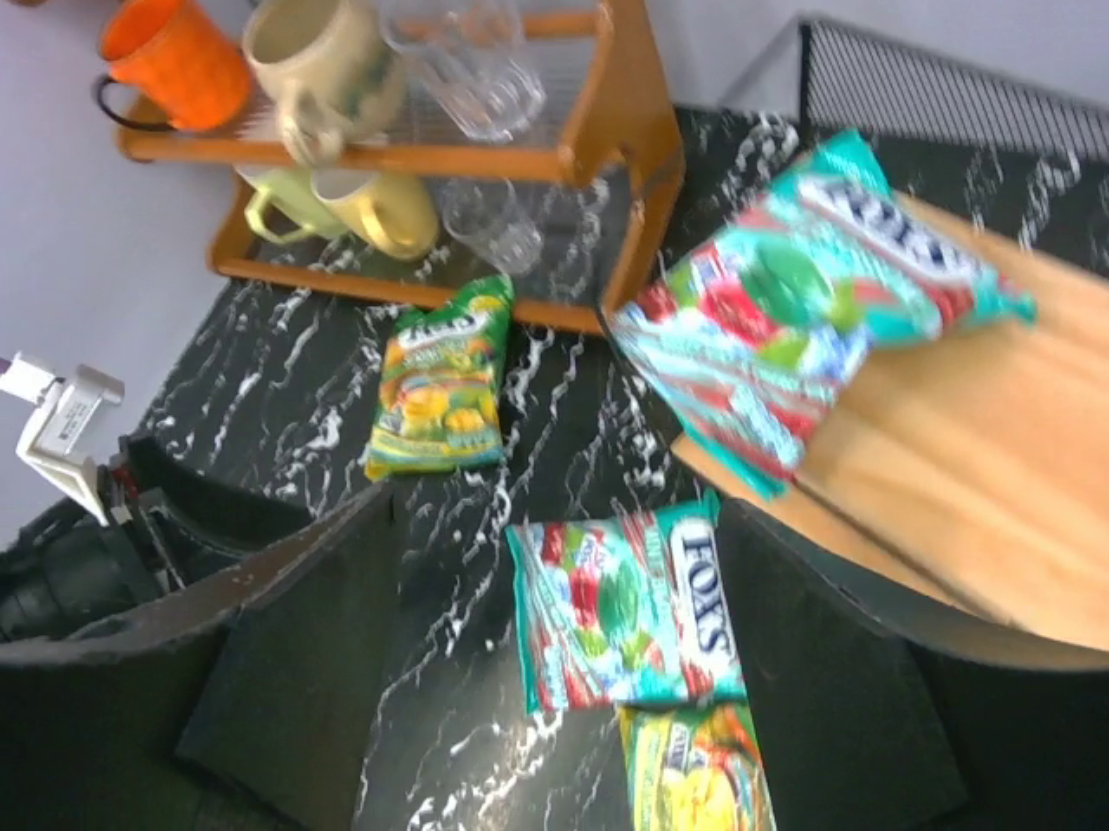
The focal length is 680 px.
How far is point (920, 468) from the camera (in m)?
0.295
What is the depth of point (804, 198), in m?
0.323
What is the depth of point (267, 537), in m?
0.456
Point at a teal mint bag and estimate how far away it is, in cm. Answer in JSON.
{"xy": [621, 610], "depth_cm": 45.4}
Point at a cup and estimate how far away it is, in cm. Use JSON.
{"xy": [163, 47], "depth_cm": 53.2}
